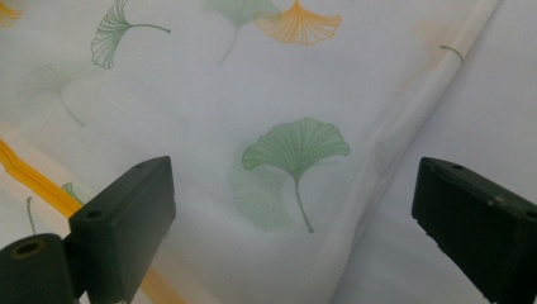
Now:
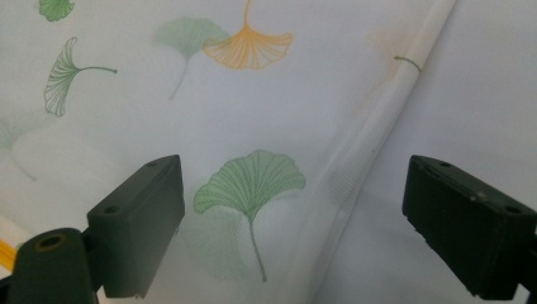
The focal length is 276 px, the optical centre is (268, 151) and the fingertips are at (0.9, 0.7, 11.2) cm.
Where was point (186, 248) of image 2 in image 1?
[234, 200]
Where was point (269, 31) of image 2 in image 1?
[319, 11]
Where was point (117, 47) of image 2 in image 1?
[169, 8]
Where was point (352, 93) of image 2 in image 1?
[397, 75]
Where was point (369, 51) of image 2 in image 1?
[416, 39]
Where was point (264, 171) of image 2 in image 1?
[310, 137]
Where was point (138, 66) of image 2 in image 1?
[190, 29]
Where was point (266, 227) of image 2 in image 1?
[311, 187]
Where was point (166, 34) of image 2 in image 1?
[218, 3]
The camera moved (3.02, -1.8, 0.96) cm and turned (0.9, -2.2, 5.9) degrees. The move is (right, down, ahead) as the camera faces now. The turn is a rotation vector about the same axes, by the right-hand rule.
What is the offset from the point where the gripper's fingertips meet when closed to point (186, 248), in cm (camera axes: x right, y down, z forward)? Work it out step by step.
In image 1: (234, 200)
Lens distortion: small
Without the rotation = (234, 200) rotated by (-0.9, 2.2, -5.9) degrees = (250, 207)
Parallax in x = 250 - 186 = 64 px
Pixels from centre = 250 - 268 = -18 px
Depth = (focal length * move right - pixels from centre * move ahead) / parallax = (276 * 3.02 - (-18) * 0.96) / 64 = (833.52 - (-17.28)) / 64 = 850.8 / 64 = 13.3 cm
Right of the camera = (x - centre x) * depth / focal length = (186 - 268) * 13.3 / 276 = -4.0 cm
Down from the camera = (y - centre y) * depth / focal length = (248 - 151) * 13.3 / 276 = 4.7 cm
From the fingertips = (right, down, depth) - fingertips = (-4.0, 4.7, 13.3) - (0.9, 0.7, 11.2) = (-4.9, 4.0, 2.1) cm
If I closed now, would that point be between the fingertips? no
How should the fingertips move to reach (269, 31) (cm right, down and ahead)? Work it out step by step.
In image 1: (319, 11)
Lens distortion: small
Without the rotation = (319, 11) rotated by (-0.9, 2.2, -5.9) degrees = (315, 10)
Parallax in x = 315 - 269 = 46 px
Pixels from centre = 315 - 268 = 47 px
Depth = (focal length * move right - pixels from centre * move ahead) / parallax = (276 * 3.02 - 47 * 0.96) / 46 = (833.52 - 45.12) / 46 = 788.4 / 46 = 17.1 cm
Right of the camera = (x - centre x) * depth / focal length = (269 - 268) * 17.1 / 276 = 0.1 cm
Down from the camera = (y - centre y) * depth / focal length = (31 - 151) * 17.1 / 276 = -7.4 cm
From the fingertips = (right, down, depth) - fingertips = (0.1, -7.4, 17.1) - (0.9, 0.7, 11.2) = (-0.8, -8.1, 5.9) cm
If I closed now, would that point be between the fingertips? no
